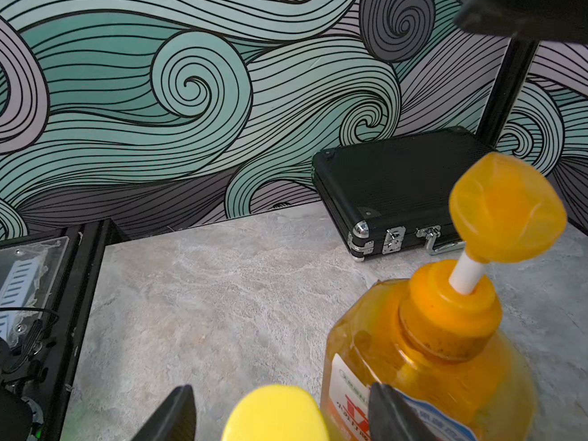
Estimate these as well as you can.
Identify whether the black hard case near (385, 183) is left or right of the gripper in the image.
Right.
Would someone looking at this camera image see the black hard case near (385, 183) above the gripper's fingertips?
Yes.
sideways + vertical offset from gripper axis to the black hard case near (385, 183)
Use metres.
0.161 metres to the right, 0.056 metres down.
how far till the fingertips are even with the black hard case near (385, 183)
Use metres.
0.373 metres.
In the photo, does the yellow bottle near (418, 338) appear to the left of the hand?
No.
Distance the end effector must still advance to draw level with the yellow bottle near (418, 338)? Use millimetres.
30 millimetres.
